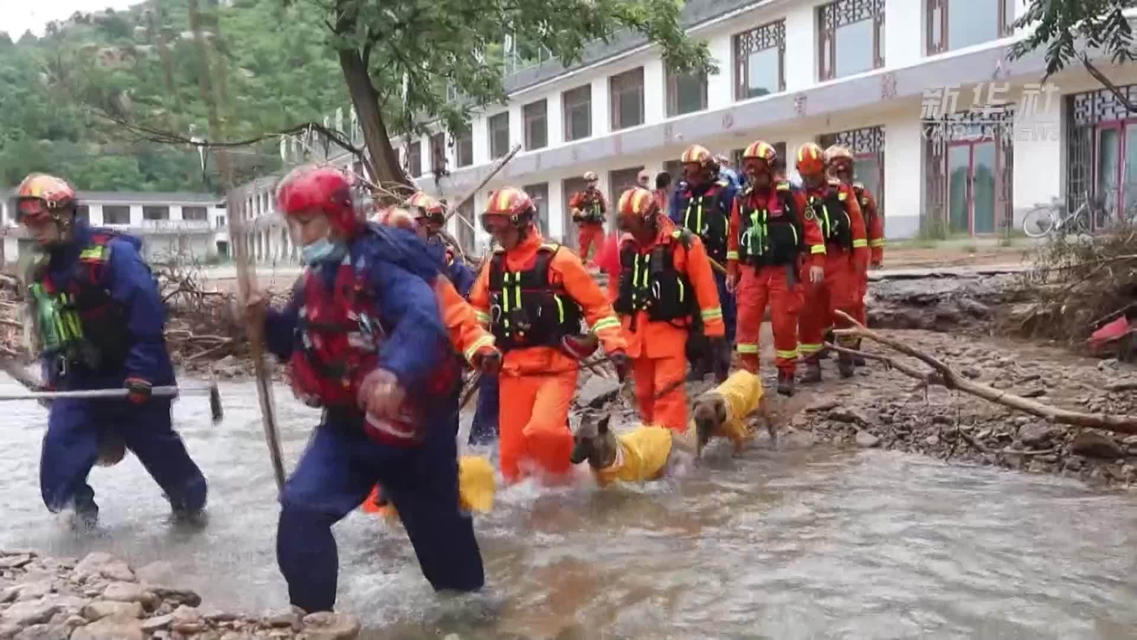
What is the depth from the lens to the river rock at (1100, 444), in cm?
671.9
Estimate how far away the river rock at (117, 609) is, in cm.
366.8
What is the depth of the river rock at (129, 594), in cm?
393.0
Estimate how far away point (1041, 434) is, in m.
7.148
